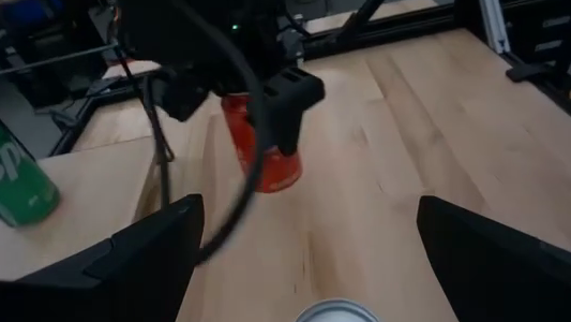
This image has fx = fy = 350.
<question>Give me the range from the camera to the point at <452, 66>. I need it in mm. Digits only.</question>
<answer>551</answer>
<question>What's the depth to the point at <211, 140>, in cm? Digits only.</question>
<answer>53.4</answer>
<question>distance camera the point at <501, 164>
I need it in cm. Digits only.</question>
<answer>39.3</answer>
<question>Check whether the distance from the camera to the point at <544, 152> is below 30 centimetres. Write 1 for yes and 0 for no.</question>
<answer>0</answer>
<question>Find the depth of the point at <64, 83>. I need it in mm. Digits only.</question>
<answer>2584</answer>
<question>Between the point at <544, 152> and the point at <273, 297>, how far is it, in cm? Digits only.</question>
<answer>34.1</answer>
